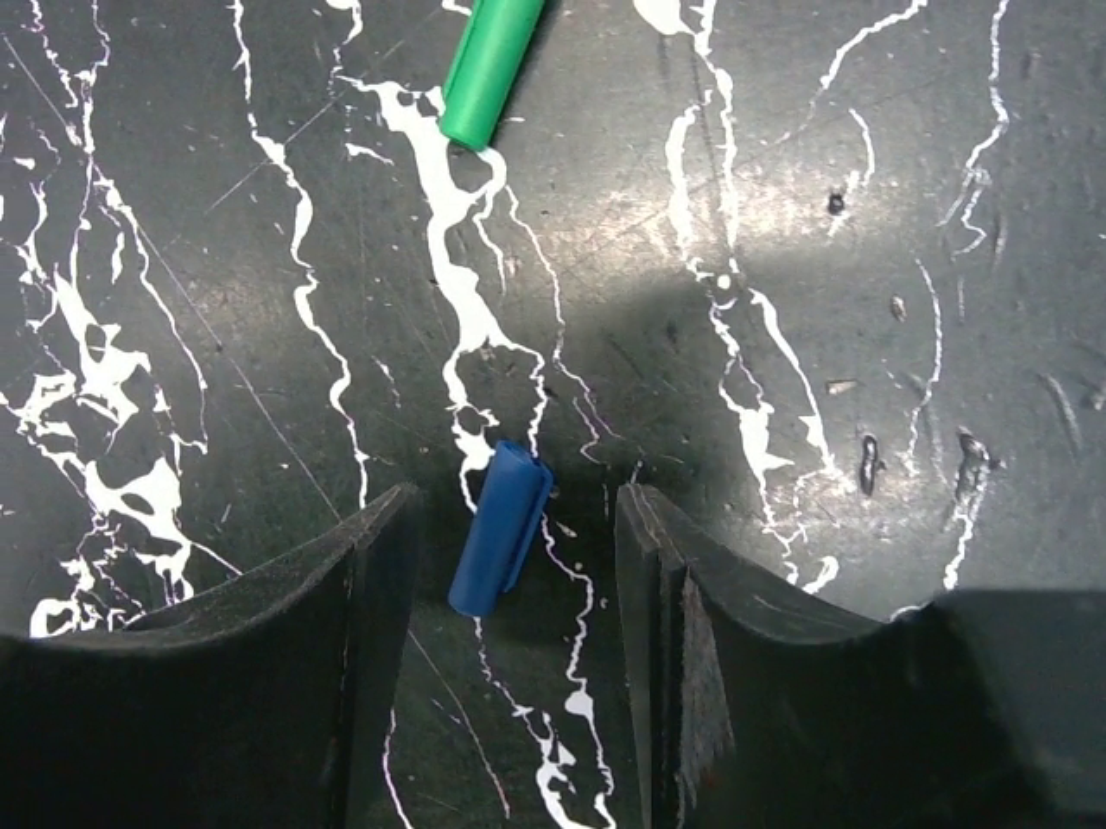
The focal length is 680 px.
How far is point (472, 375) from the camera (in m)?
0.159
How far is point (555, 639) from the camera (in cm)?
16.7
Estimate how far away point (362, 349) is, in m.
0.162
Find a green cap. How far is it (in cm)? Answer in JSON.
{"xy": [502, 26], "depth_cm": 13.6}
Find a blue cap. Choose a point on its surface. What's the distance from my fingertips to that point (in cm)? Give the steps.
Where the fingertips would meet: at (517, 497), depth ≈ 14.9 cm
Blue cap: at (521, 482), depth ≈ 15.2 cm
Forward = object depth - fingertip depth = 15.2 - 14.9 = 0.3 cm
Right of the fingertips ≈ 0.1 cm
Down from the fingertips ≈ -0.3 cm
Straight-line distance = √(forward² + right² + down²) = √(0.3² + 0.1² + (-0.3)²) = 0.4 cm
